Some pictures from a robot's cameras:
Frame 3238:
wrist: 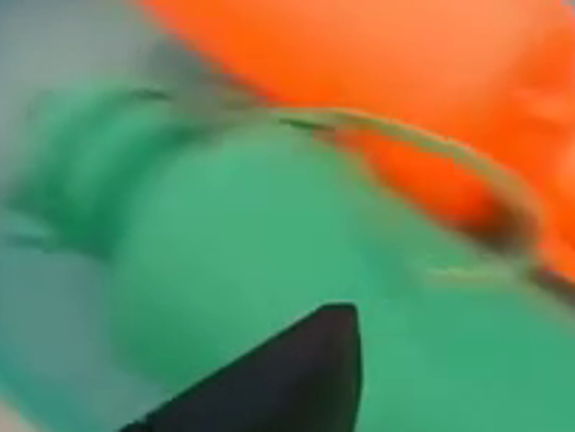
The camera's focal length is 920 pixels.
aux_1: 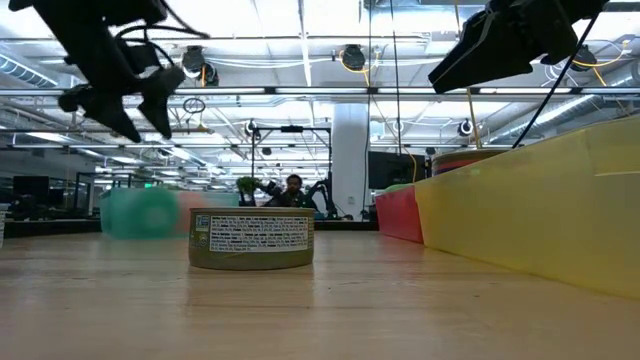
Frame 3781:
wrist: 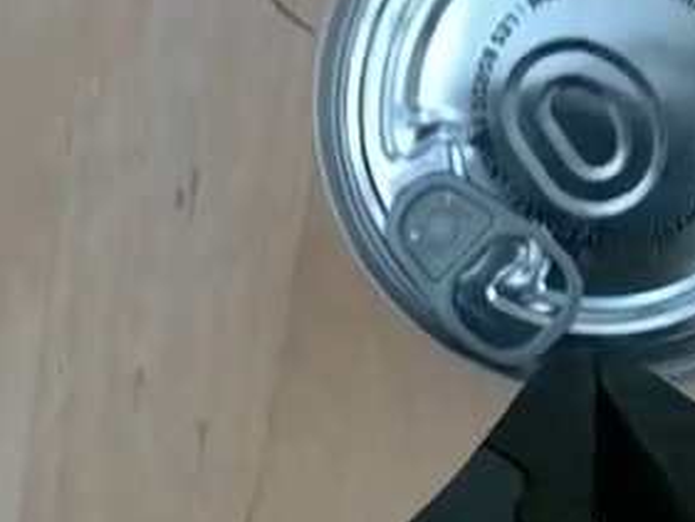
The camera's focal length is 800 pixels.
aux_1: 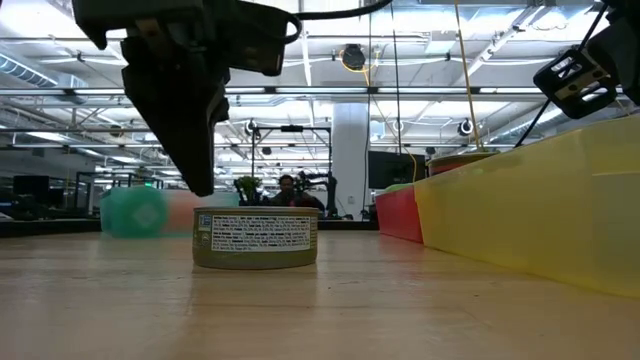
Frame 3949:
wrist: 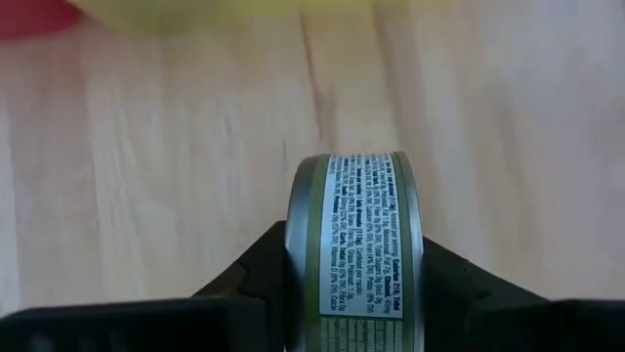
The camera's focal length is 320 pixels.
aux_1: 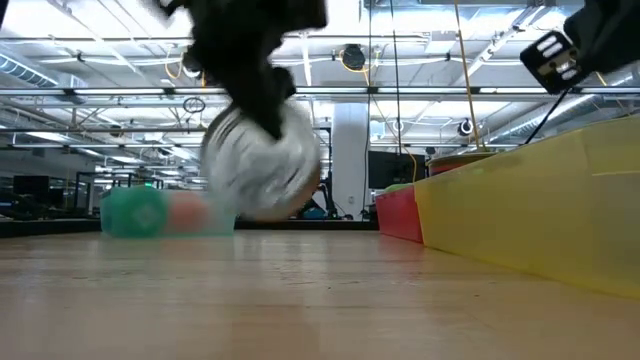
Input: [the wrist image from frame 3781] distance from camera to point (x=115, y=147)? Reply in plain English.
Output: The camera is 163 mm from point (x=115, y=147).
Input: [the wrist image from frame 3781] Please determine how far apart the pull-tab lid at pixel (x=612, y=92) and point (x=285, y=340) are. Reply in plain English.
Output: Around 80 mm, point to point.
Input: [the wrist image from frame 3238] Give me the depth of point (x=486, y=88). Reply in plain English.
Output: 216 mm.
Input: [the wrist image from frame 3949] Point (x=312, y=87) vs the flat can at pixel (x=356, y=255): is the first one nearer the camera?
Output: No
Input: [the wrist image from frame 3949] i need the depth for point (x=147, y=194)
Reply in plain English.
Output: Roughly 189 mm.
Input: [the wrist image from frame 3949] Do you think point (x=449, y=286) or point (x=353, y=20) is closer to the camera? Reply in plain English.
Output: Going with point (x=449, y=286).
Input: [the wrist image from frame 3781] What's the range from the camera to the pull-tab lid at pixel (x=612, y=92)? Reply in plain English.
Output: It's 115 mm away.
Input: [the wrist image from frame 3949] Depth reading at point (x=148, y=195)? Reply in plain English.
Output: Its depth is about 189 mm.
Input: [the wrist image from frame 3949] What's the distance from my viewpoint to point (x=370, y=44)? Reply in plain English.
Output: Looks like 202 mm.
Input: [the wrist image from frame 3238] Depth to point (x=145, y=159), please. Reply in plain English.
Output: Depth: 222 mm.
